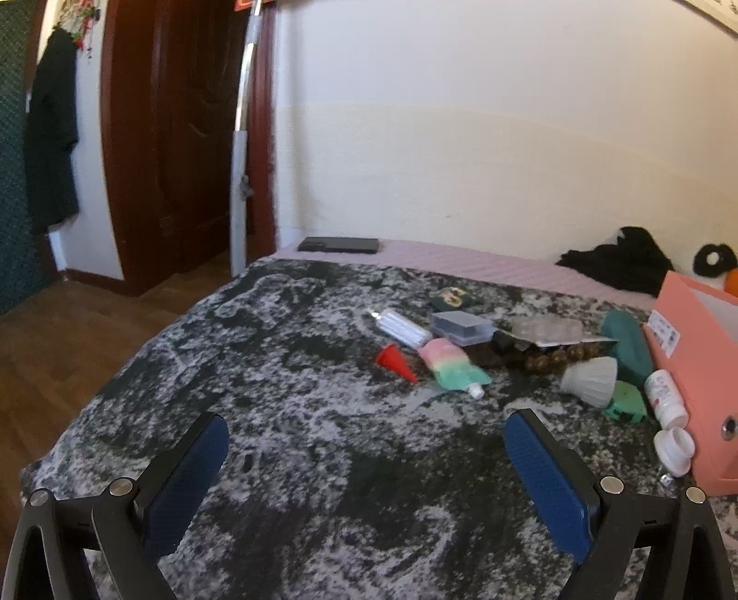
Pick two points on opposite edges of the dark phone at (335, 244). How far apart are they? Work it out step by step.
Real size ≈ 17.8 cm
Endpoints: (300, 243), (379, 246)
Size in the image = √((379 - 300)² + (246 - 243)²) = 79 px
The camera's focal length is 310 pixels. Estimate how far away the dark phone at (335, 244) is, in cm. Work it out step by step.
Depth = focal length · real size / size in the image = 310 · 17.8 / 79 = 69.8 cm
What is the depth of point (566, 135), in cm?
56.1
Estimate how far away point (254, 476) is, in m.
0.224
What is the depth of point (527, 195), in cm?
67.6
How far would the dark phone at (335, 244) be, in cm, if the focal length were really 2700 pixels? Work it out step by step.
Depth = focal length · real size / size in the image = 2700 · 17.8 / 79 = 608.4 cm
